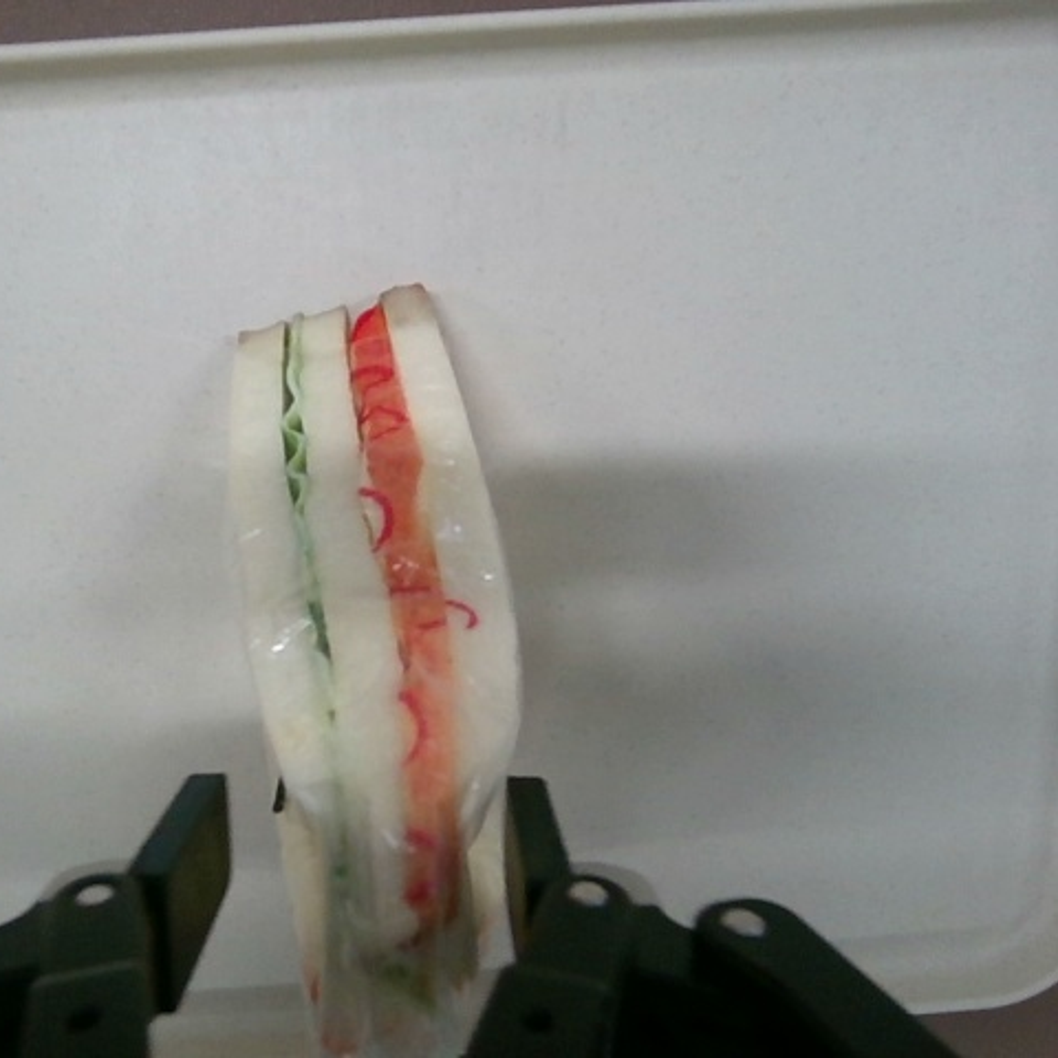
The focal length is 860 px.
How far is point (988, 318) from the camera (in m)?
0.210
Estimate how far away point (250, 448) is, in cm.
16.7
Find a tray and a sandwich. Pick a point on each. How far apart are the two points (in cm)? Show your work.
Tray: pixel (825, 333), depth ≈ 21.0 cm
Sandwich: pixel (375, 618), depth ≈ 14.6 cm
Gap across the image ≈ 12.4 cm
Depth gap = 21.0 - 14.6 = 6.4 cm
Straight-line distance = sqrt(gap across the image^2 + depth gap^2) = sqrt(12.4^2 + 6.4^2) = 14.0 cm
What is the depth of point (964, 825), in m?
0.243
